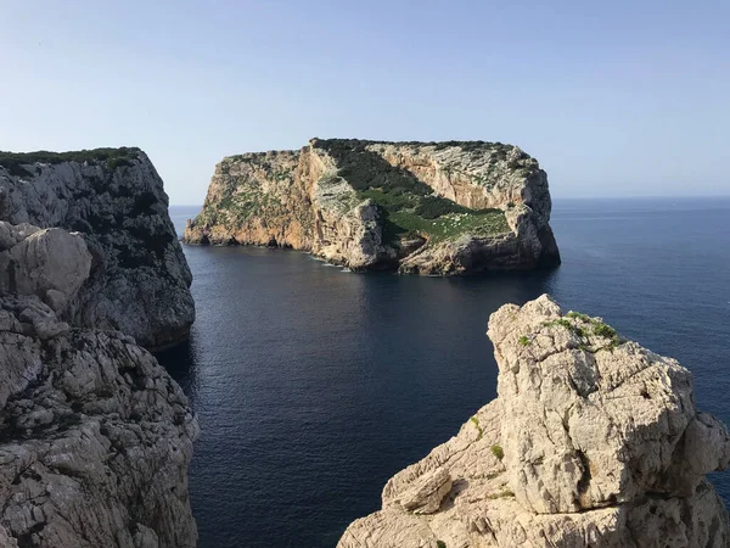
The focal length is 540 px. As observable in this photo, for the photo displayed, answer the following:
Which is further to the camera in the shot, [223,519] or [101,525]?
[223,519]

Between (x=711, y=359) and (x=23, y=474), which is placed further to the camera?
(x=711, y=359)

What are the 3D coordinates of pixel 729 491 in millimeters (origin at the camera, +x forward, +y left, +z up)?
(46469, -31198, -18594)

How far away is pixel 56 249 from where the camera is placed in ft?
131

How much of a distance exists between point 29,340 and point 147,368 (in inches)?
320

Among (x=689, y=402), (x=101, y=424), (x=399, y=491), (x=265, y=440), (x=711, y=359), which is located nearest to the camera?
(x=689, y=402)

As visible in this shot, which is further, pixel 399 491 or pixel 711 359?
pixel 711 359

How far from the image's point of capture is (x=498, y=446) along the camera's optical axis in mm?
35812

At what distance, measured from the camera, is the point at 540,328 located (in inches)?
1225

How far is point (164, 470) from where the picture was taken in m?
34.9

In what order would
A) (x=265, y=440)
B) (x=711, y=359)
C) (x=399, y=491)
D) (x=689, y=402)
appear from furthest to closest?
(x=711, y=359) → (x=265, y=440) → (x=399, y=491) → (x=689, y=402)

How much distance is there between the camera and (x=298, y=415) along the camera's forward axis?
64562mm

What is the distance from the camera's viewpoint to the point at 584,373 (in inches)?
1109

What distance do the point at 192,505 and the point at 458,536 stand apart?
26.9 meters

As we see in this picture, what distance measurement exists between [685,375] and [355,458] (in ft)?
114

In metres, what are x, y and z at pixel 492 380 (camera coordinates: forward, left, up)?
(71.81, -16.82, -14.09)

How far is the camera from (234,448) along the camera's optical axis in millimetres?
57312

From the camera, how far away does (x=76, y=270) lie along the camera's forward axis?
4150cm

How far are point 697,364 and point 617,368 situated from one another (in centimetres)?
5569

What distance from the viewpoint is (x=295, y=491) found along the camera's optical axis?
4925 cm

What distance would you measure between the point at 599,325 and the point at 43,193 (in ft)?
247

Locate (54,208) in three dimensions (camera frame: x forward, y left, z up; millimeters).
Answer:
(78000, 44674, 9355)

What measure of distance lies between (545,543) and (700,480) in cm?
859
